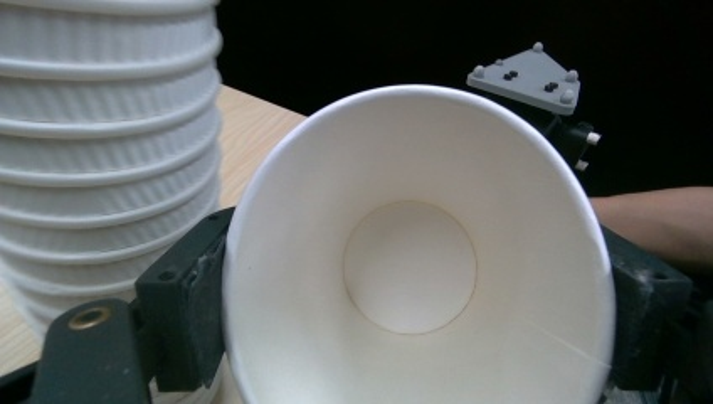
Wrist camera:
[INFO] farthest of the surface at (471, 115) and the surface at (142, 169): the surface at (142, 169)
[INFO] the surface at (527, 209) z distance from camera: 8 cm
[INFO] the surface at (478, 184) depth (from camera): 9 cm
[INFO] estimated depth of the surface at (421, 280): 11 cm
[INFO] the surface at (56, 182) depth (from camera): 10 cm
